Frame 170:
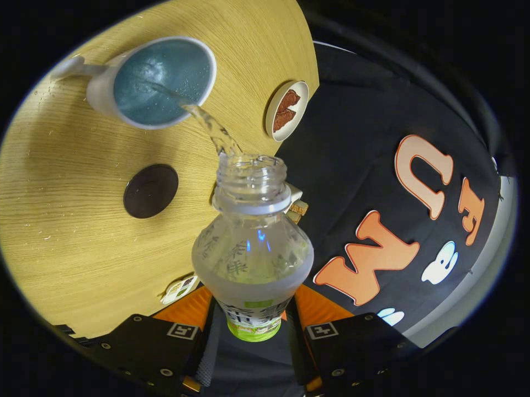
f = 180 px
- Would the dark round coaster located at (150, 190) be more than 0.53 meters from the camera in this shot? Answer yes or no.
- No.
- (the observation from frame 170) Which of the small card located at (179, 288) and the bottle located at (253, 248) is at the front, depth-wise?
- The bottle.
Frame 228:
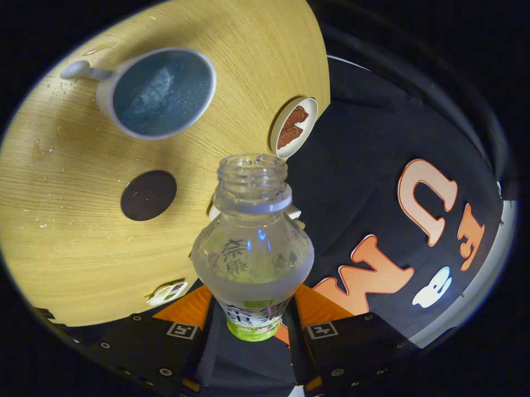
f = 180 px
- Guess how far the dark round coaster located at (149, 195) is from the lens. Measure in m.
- ~0.243 meters.
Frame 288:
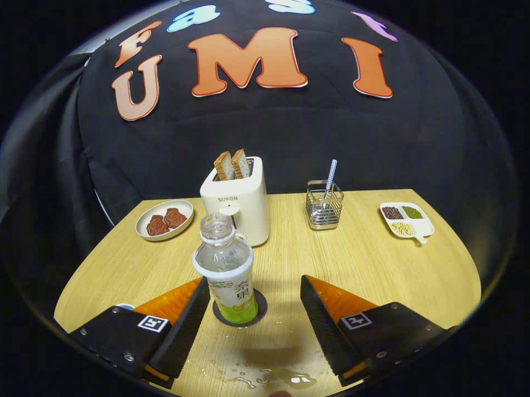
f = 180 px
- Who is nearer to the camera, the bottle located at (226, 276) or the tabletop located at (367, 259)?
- The bottle.
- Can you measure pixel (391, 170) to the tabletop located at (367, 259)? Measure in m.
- ~0.426 meters.
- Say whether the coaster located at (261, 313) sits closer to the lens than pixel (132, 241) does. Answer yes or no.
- Yes.
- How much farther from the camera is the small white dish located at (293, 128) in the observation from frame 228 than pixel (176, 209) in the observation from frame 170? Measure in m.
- 0.102 meters.
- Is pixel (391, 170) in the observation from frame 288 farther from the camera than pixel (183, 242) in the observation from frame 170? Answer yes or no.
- Yes.
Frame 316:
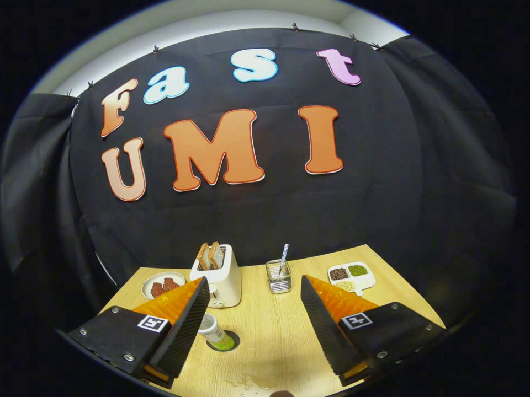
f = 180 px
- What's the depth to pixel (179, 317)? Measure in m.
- ~0.075 meters.
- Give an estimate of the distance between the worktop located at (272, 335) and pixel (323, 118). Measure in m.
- ~0.819 meters.
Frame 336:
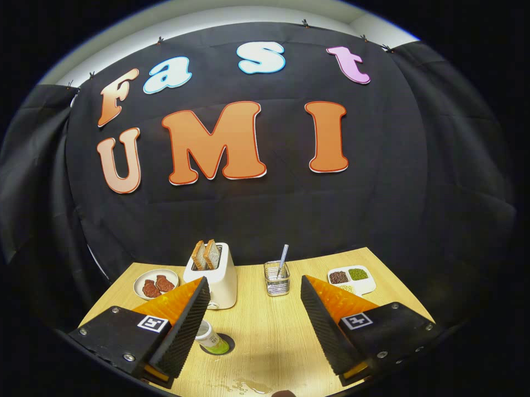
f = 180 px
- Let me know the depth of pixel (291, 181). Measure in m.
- ~0.623 meters.
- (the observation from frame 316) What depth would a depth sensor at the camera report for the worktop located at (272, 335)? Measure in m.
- ~0.333 meters.
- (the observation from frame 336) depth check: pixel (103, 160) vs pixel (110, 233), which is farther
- Pixel (110, 233).
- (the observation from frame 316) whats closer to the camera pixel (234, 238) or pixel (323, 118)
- Pixel (323, 118).
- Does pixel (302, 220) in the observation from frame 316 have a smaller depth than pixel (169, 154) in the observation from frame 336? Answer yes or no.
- No.
